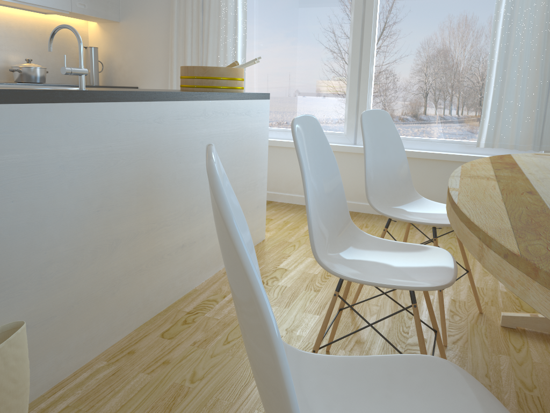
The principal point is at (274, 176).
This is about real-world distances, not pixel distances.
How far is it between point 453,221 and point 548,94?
2.62 meters

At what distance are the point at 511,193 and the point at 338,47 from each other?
2849 millimetres

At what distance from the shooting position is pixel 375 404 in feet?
2.68

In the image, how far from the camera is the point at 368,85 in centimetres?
382

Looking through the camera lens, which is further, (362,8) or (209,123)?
(362,8)

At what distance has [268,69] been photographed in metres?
4.14

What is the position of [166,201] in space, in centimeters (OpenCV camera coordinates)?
(-46, 11, 204)

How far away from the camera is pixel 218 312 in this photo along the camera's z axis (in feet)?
6.88

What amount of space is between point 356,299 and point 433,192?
181 centimetres

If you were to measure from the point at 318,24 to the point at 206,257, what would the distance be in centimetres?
235

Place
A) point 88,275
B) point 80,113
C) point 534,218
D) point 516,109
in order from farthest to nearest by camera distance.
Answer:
point 516,109 → point 88,275 → point 80,113 → point 534,218

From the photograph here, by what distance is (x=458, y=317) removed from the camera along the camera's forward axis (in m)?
2.13

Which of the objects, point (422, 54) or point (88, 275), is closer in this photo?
point (88, 275)

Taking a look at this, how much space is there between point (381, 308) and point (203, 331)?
0.83 meters

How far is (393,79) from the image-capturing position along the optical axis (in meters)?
3.76

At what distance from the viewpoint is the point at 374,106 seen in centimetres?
385

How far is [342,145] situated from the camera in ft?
12.7

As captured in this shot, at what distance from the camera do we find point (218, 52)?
4075 millimetres

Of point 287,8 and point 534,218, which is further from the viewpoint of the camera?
point 287,8

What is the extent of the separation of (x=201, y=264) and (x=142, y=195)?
0.64 meters

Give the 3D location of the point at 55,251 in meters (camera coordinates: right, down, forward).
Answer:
(-0.69, 0.24, 1.50)

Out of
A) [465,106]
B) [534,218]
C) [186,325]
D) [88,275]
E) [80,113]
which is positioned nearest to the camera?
[534,218]

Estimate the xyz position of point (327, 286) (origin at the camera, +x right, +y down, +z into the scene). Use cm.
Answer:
(27, 56, 242)
